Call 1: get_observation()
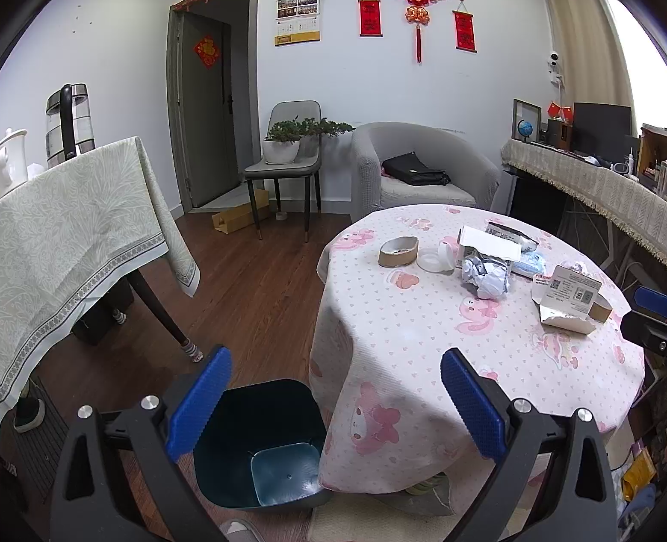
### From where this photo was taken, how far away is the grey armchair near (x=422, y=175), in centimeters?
122.5 centimetres.

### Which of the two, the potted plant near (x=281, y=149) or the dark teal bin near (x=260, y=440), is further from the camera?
The potted plant.

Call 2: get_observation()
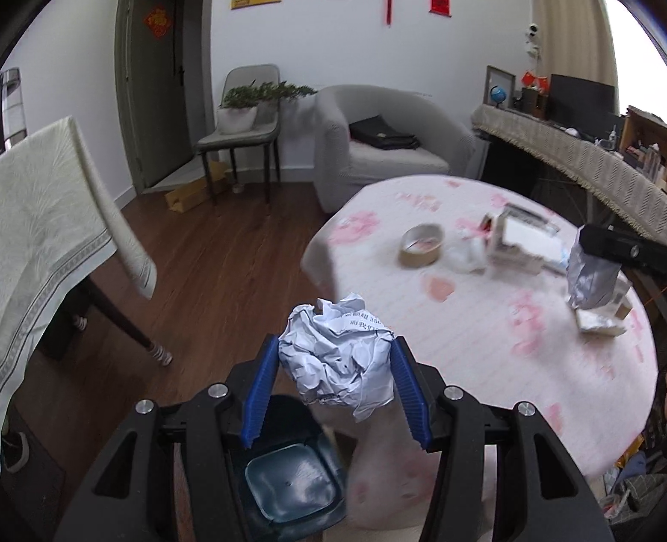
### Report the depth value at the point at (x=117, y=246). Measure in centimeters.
38.5 centimetres.

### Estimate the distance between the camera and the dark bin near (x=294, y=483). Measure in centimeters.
44.0 centimetres.

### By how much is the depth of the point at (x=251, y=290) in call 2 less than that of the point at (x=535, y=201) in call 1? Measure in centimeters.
33.0 centimetres.

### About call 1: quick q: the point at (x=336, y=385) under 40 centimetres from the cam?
Yes.

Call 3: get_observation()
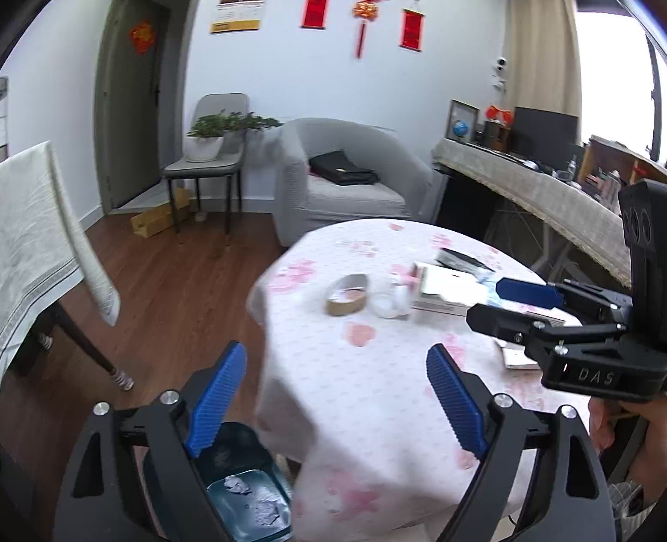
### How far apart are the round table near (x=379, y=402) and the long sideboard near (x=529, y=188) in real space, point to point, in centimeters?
113.8 centimetres.

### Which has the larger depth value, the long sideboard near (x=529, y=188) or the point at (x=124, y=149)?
The point at (x=124, y=149).

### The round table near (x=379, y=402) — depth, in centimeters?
18.2 centimetres.

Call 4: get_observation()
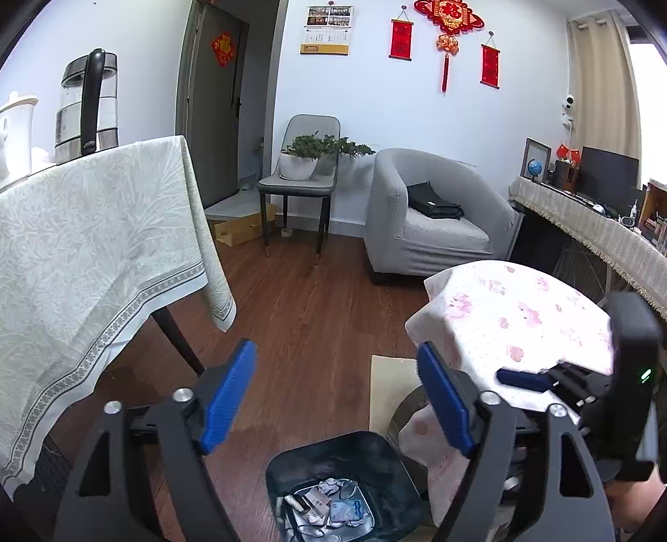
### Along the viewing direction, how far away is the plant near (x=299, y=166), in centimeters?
132.9 centimetres.

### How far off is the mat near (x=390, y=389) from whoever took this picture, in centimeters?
79.3 centimetres.

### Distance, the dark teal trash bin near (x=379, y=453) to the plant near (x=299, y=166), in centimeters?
132.4 centimetres.

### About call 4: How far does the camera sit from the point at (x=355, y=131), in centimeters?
151.8 centimetres.

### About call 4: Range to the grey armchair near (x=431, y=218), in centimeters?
125.1 centimetres.

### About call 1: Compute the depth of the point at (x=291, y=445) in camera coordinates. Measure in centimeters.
55.2 centimetres.

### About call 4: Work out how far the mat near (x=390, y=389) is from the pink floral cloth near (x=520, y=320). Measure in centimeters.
57.4 centimetres.

